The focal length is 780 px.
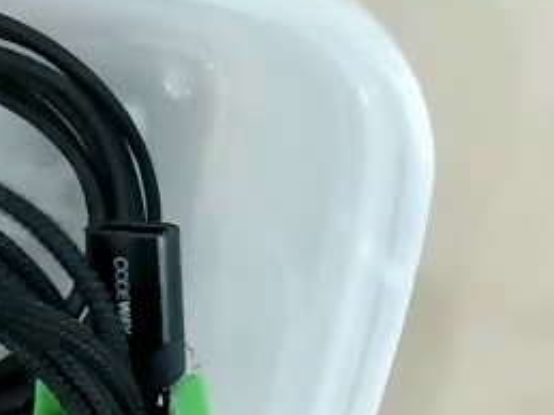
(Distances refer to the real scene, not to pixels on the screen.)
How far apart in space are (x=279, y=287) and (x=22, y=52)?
0.123m

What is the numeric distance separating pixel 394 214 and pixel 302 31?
4.0cm

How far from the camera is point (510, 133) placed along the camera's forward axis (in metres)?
0.280

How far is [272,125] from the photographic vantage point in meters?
0.259

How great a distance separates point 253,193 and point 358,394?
0.114 metres

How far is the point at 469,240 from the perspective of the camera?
0.291m

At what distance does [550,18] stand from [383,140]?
15.5cm

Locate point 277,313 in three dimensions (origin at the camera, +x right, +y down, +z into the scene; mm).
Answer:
(0, 39, 284)

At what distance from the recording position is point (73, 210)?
24.4 centimetres

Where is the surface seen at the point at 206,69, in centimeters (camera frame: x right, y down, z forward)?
(-2.2, -4.4, 24.6)

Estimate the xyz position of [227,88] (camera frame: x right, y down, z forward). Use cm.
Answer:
(-1.5, -3.9, 25.1)

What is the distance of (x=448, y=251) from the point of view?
29.1 centimetres

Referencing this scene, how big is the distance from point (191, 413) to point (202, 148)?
0.445 ft

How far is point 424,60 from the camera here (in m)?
0.263

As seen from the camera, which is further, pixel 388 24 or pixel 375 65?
pixel 388 24

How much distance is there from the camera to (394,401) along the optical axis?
12.20 inches

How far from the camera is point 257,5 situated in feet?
0.440

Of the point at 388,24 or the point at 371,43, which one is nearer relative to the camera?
the point at 371,43

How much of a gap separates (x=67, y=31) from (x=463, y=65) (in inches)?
5.35

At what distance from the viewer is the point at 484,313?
0.304 m
